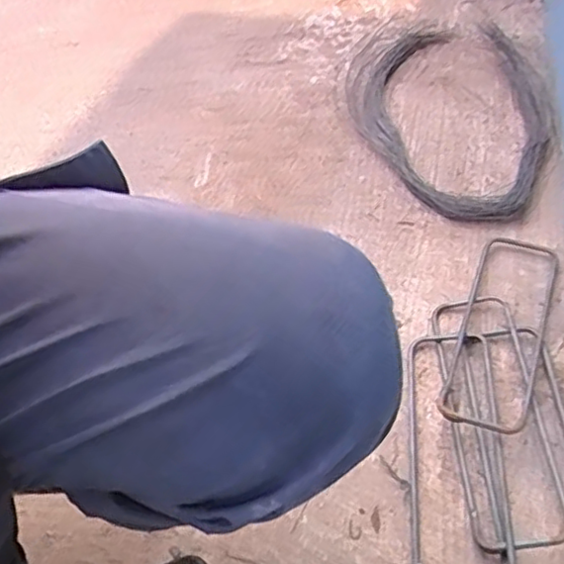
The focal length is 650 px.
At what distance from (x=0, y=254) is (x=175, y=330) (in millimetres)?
89

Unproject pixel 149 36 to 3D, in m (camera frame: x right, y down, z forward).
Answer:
(-0.214, -0.399, 1.048)

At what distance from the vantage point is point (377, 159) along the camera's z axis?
80.1 centimetres

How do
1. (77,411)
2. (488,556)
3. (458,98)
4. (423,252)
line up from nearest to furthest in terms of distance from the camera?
(77,411) < (488,556) < (423,252) < (458,98)

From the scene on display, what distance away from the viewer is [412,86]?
0.920 metres

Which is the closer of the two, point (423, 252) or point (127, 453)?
point (127, 453)

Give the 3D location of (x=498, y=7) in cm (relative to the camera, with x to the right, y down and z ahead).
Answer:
(34.0, -43.2, 99.5)

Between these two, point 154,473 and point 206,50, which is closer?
point 154,473

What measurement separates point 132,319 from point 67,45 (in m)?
0.916

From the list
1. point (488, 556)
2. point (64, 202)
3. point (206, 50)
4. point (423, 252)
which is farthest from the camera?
point (206, 50)

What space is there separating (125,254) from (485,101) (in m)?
0.676

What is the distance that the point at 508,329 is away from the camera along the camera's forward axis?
603 millimetres

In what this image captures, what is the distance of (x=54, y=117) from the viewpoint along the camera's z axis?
917 mm

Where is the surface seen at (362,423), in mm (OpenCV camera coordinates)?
(35, 62, 286)

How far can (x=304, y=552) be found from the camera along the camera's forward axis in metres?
0.513

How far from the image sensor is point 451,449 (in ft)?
1.789

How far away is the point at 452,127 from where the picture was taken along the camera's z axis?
831 mm

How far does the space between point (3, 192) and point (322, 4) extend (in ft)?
2.998

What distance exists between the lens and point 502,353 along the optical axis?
58.8 centimetres

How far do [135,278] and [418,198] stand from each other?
51.8cm

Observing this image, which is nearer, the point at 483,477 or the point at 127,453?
the point at 127,453

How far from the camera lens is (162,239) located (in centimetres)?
29.6

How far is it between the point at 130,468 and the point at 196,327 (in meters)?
0.073
